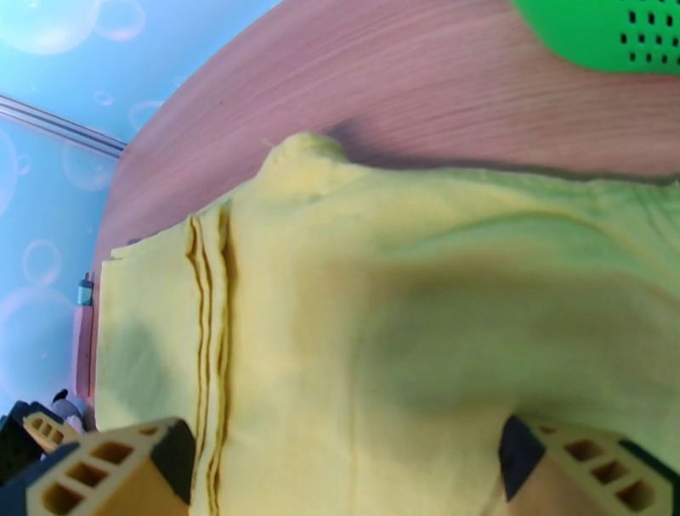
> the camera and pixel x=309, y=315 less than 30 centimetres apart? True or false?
true
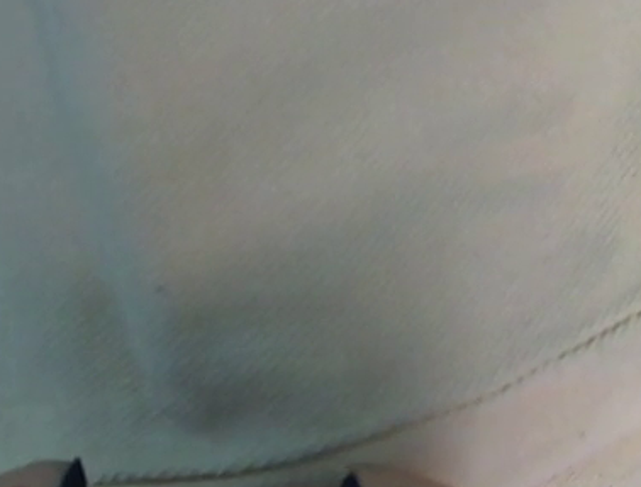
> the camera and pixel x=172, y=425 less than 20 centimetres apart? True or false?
true
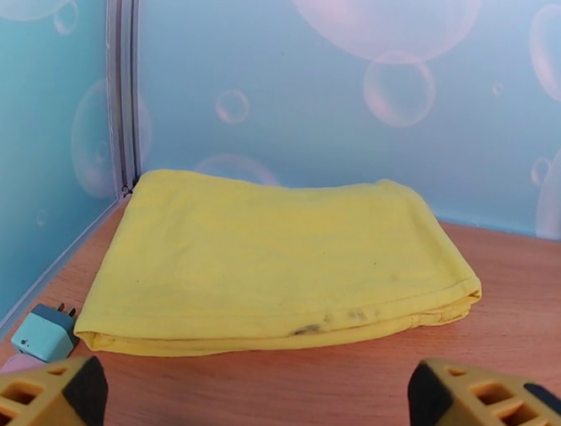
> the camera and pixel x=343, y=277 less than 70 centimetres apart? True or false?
true
